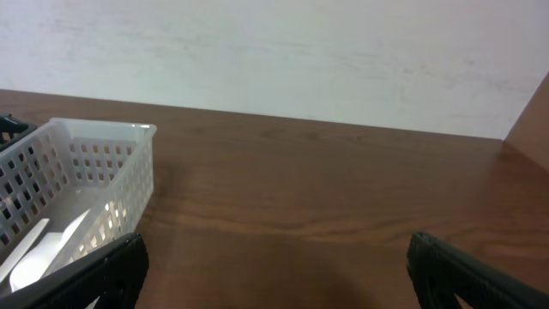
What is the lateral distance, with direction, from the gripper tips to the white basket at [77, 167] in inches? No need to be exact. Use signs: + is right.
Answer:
-10
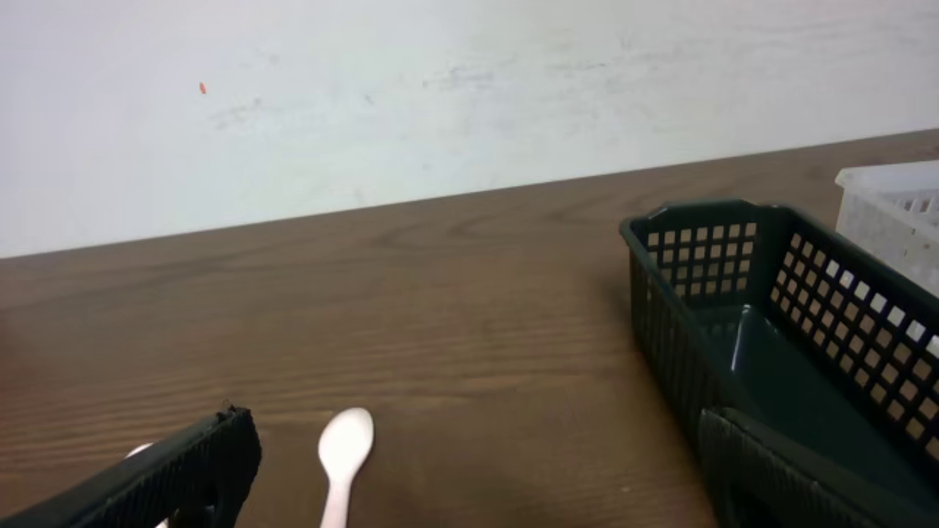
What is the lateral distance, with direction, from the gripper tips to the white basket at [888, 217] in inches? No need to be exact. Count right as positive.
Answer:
+11
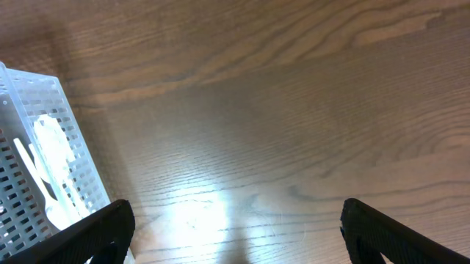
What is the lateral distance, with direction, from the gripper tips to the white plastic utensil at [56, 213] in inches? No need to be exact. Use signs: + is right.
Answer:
-11
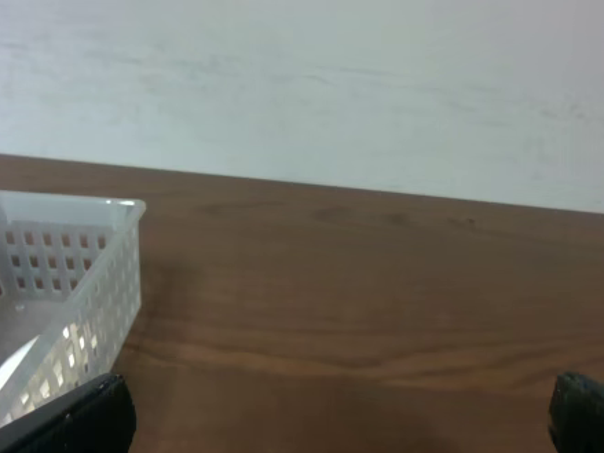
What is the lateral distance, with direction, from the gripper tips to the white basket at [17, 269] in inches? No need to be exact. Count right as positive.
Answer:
-10
